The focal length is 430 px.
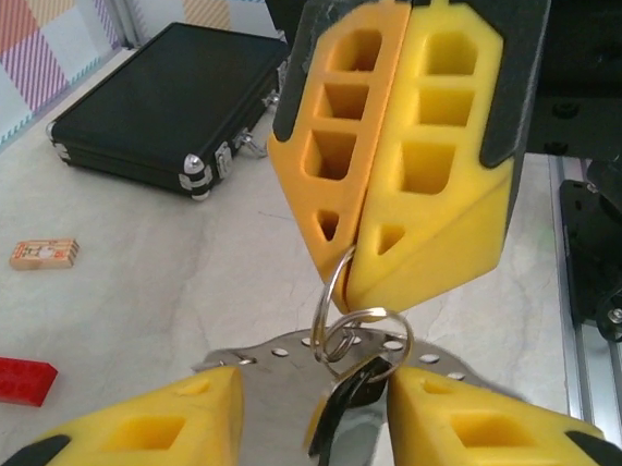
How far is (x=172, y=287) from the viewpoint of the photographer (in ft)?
1.427

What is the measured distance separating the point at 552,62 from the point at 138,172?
468 millimetres

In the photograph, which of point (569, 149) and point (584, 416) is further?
point (584, 416)

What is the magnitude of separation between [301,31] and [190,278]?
1.238 feet

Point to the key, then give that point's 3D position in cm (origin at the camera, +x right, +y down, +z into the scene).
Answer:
(344, 397), at (0.7, 3.4, 8.7)

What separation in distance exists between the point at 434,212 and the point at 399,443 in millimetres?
47

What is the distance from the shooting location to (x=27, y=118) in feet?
2.115

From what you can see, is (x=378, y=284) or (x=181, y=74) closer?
(x=378, y=284)

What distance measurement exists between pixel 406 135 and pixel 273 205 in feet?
1.415

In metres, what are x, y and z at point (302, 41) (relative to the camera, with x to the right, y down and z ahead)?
(-0.002, -0.044, 0.098)

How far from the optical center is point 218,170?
507 mm

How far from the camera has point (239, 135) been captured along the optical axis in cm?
54.1

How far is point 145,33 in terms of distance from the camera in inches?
31.63

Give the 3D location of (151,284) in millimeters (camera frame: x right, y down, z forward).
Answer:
(-163, 53, 438)

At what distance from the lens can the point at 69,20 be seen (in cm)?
68.3

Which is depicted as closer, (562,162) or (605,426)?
(605,426)

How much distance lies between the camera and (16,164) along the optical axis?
0.554 m

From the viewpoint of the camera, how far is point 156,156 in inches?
18.58
